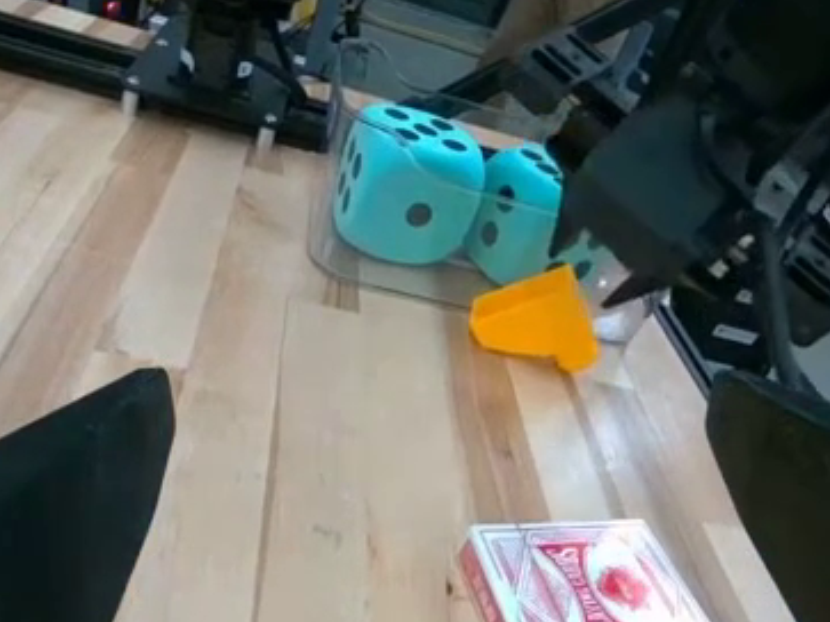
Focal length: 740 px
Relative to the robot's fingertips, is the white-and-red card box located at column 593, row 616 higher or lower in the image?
lower

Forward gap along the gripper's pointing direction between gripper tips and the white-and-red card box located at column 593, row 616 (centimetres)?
12.3 centimeters

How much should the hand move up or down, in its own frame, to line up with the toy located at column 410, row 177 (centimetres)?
down 4.0 centimeters

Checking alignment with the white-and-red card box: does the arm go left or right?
right

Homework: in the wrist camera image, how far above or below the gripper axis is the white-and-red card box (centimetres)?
down 16.0 centimeters

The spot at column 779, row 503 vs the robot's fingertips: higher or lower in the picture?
lower

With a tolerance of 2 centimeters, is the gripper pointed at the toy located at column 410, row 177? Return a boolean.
false

